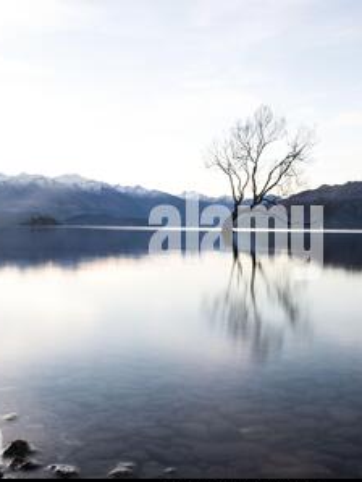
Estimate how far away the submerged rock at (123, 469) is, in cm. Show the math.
Edge pixels: (108, 472), (135, 470)
Physical size: about 37.1 cm
Size in the image = sqrt((135 - 108)^2 + (472 - 470)^2) = 27 px
Focal length: about 560 px
Depth = focal length * physical size / size in the image = 560 * 37.1 / 27 = 769.5 cm
